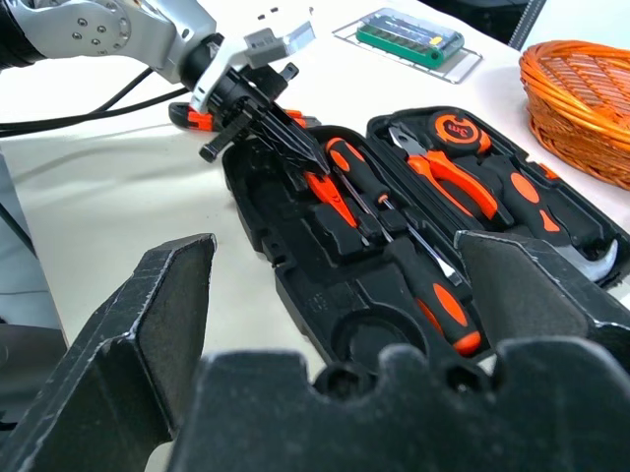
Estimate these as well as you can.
larger camera distance the spot at [159, 142] or the spot at [251, 208]: The spot at [159, 142].
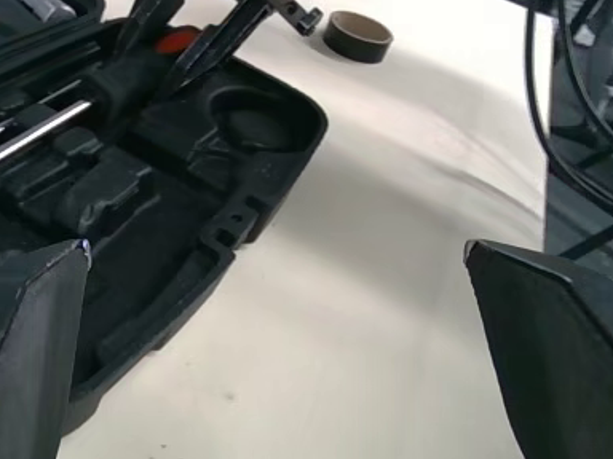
larger camera distance the spot at [63, 136] or the small tape roll located at [358, 34]: The small tape roll located at [358, 34].
